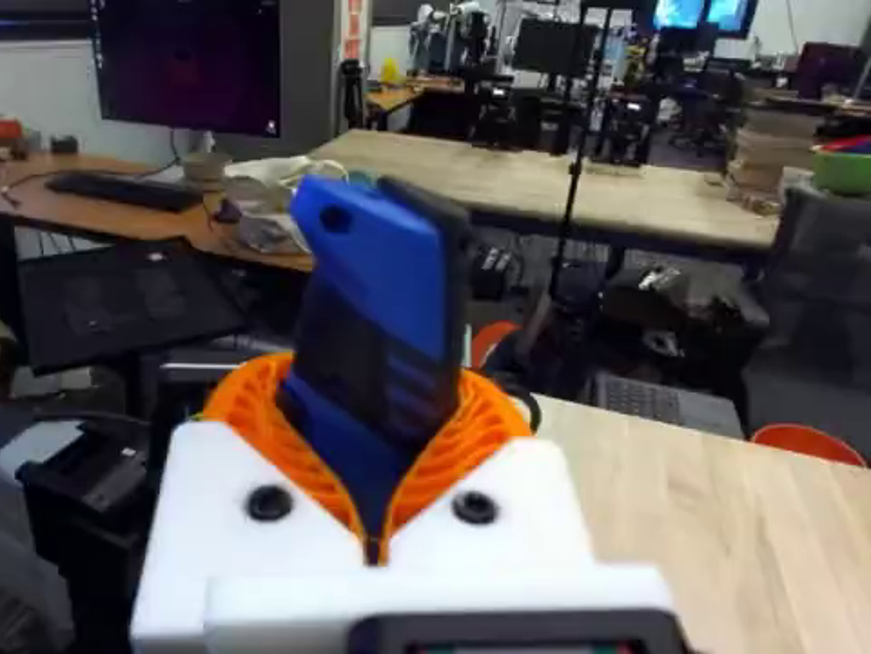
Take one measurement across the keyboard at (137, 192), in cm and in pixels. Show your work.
Actual span ≈ 38.7 cm
Edge pixels: (52, 180), (201, 202)
Apparent span = √((201 − 52)² + (202 − 180)²) = 151 px
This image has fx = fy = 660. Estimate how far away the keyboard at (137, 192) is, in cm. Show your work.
Distance = focal length × actual span ÷ apparent span = 660 × 38.7 ÷ 151 = 169.2 cm
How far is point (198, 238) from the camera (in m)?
1.426
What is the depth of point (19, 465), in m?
0.379
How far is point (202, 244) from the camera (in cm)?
139.4
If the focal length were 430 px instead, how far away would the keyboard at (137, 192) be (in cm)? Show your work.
Distance = focal length × actual span ÷ apparent span = 430 × 38.7 ÷ 151 = 110.2 cm
